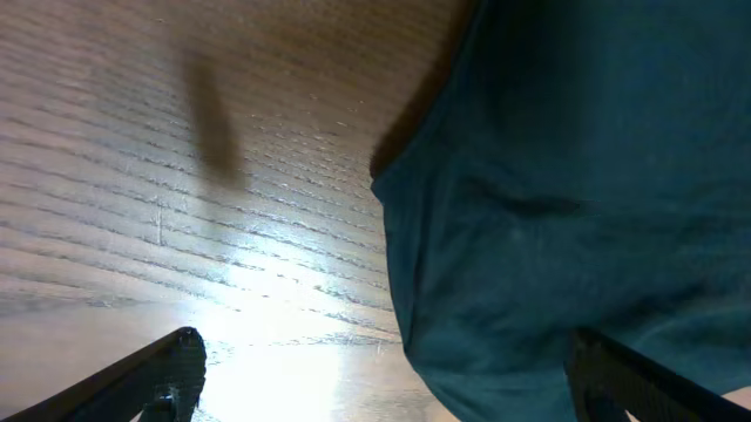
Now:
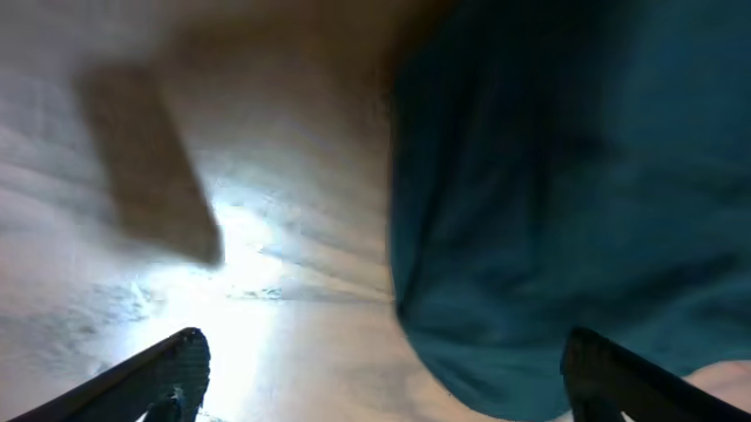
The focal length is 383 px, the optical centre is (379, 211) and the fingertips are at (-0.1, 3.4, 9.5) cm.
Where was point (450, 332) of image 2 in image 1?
[446, 364]
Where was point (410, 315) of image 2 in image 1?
[412, 352]
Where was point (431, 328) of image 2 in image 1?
[431, 362]
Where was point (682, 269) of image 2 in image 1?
[650, 299]
